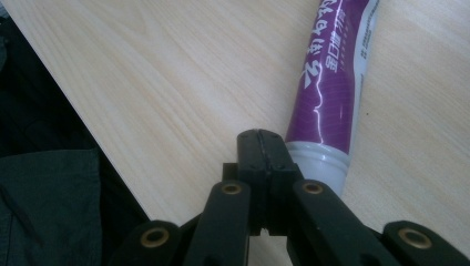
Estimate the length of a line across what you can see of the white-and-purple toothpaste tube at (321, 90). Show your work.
Actual size: about 3.2 cm
Endpoints: (298, 86), (359, 97)
Apparent size = sqrt((359 - 298)^2 + (97 - 86)^2) = 62 px
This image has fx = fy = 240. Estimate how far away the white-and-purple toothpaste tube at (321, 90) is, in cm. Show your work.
Distance from the camera = focal length * actual size / apparent size = 240 * 3.2 / 62 = 12.4 cm
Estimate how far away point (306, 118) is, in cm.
11.1
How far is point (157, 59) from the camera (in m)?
0.151
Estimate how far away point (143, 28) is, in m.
0.161
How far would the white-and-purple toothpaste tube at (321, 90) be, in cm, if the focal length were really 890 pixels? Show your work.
Distance from the camera = focal length * actual size / apparent size = 890 * 3.2 / 62 = 45.9 cm
